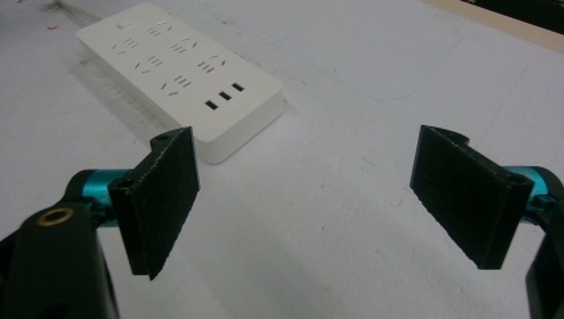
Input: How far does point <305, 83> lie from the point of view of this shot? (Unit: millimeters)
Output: Roughly 287 millimeters
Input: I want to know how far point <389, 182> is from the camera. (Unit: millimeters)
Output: Roughly 220 millimeters
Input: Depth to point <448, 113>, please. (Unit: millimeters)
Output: Roughly 262 millimeters
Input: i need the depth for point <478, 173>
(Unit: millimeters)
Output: Roughly 79 millimeters
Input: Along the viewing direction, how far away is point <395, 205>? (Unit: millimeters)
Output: Roughly 209 millimeters
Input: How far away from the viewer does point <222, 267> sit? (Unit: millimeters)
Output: Roughly 185 millimeters
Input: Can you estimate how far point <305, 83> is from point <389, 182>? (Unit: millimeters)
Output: Roughly 129 millimeters
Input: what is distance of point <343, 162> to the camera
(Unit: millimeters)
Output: Roughly 231 millimeters
